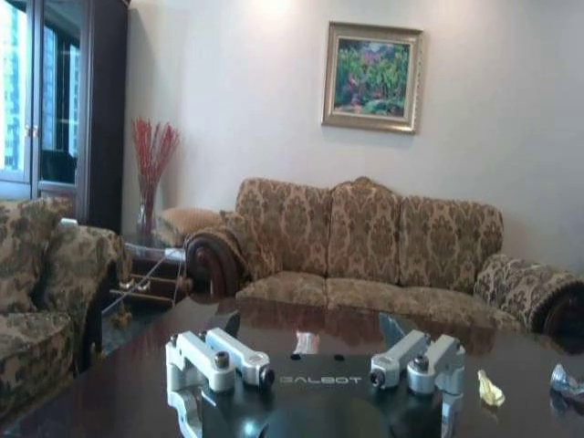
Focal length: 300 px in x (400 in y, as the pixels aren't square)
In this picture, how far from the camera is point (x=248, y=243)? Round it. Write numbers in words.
Six feet

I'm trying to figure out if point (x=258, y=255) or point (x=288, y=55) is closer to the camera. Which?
Point (x=258, y=255)

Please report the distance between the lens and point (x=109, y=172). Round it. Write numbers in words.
Eight feet

